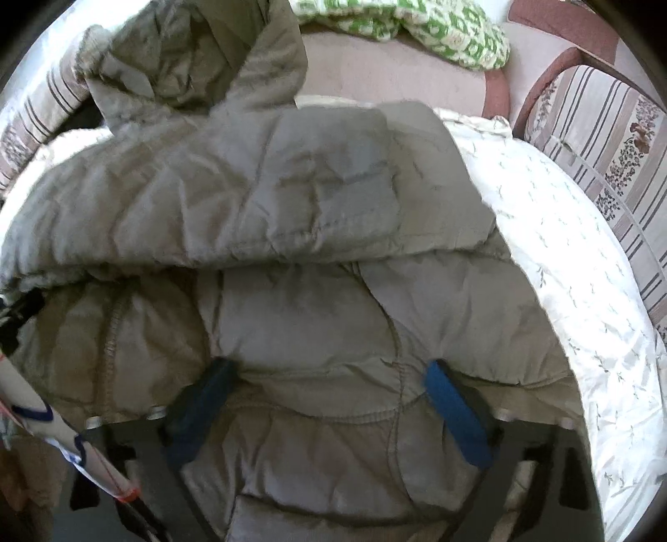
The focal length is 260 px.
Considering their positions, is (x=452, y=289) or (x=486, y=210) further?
(x=486, y=210)

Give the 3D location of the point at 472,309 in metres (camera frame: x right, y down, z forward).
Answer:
(0.074, 0.012, 0.119)

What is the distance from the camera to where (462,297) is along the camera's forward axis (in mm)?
123

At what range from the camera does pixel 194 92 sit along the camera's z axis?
0.733 feet

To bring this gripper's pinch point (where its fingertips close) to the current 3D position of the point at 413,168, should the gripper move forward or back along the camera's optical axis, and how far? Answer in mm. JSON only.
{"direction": "forward", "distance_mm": 26}

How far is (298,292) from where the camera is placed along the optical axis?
122 mm

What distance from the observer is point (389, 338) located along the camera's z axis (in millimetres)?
110

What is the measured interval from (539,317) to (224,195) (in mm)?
188

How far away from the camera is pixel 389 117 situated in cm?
19.0

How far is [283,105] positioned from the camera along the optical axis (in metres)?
0.257

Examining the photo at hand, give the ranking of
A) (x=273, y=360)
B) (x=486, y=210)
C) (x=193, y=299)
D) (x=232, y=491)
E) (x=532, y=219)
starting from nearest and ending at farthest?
1. (x=232, y=491)
2. (x=273, y=360)
3. (x=193, y=299)
4. (x=486, y=210)
5. (x=532, y=219)

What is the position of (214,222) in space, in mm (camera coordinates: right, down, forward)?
(-52, -28, 104)

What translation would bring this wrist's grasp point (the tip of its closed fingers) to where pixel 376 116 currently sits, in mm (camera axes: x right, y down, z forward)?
(29, -147, 11)

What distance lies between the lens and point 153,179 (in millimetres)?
114

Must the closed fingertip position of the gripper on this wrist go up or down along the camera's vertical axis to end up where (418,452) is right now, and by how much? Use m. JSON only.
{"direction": "down", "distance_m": 0.029}

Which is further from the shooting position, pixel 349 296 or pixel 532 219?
pixel 532 219

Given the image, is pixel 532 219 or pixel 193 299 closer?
pixel 193 299

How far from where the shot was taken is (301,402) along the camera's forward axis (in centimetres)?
9.3

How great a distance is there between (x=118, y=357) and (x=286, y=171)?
0.128m

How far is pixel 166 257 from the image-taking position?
0.327 ft

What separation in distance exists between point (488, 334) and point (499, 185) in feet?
0.742

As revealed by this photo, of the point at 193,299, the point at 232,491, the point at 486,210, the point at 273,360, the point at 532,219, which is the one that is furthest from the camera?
the point at 532,219

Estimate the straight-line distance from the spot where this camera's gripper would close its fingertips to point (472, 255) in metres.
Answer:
0.102

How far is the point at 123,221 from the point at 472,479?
0.657 feet

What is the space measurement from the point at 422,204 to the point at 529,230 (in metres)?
0.161

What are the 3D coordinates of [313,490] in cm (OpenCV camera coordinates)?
(-0.6, 7.5, 7.1)
